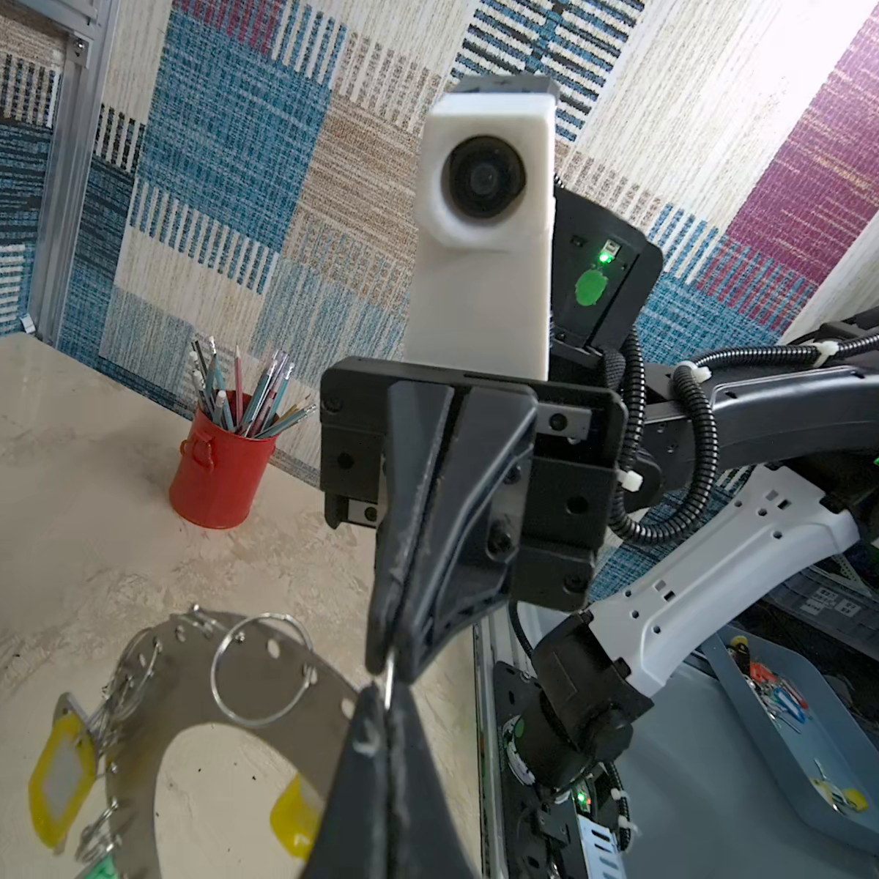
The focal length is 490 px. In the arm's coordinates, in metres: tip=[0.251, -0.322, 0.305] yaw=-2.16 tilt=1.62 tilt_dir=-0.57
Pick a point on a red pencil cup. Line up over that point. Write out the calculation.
Red pencil cup: pixel (222, 468)
Spot straight below the gripper: (378, 709)
Error right in the image ~ -0.085 m
Error up in the image ~ 0.387 m
Image right, in the arm's axes = (cos(yaw), sin(yaw)) = (cos(-2.16), sin(-2.16)) = (-0.556, -0.831)
Image up, in the arm's axes = (-sin(yaw), cos(yaw)) = (0.831, -0.556)
Move = error right * image right + error up * image up = -0.085 * (-0.556, -0.831) + 0.387 * (0.831, -0.556) = (0.369, -0.145) m
New position = tip + move = (0.251, -0.322) + (0.369, -0.145) = (0.620, -0.467) m
Distance to move = sqrt(0.369**2 + (-0.145)**2) = 0.396 m
Lined up before the move (within 0.02 m)? 0.396 >= 0.02, so no
